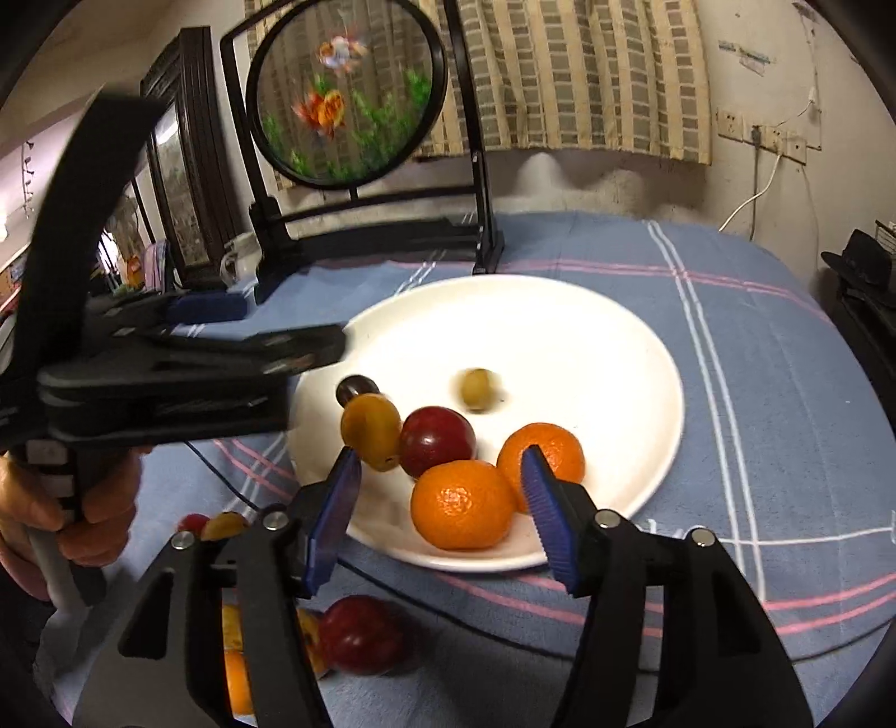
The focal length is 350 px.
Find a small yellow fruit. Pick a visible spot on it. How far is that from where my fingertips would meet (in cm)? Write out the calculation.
Where the fingertips would meet: at (446, 460), depth ≈ 12.9 cm
Small yellow fruit: at (477, 388), depth ≈ 21.2 cm
Forward = object depth − fingertip depth = 21.2 − 12.9 = 8.3 cm
Right of the fingertips ≈ 2.0 cm
Down from the fingertips ≈ -2.2 cm
Total distance = √(forward² + right² + down²) = √(8.3² + 2.0² + (-2.2)²) = 8.8 cm
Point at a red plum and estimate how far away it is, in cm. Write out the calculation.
Position in the image: (437, 440)
Opposite edges: (399, 450), (470, 425)
Size in the image = √((470 − 399)² + (450 − 425)²) = 75 px
True size ≈ 3.9 cm
Depth = focal length × true size ÷ size in the image = 350 × 3.9 ÷ 75 = 18.2 cm
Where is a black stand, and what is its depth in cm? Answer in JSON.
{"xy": [348, 96], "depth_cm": 31.4}
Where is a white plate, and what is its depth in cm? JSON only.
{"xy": [560, 325], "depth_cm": 26.7}
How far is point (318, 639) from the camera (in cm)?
10.4
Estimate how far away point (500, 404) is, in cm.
22.7
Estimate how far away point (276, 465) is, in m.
0.218
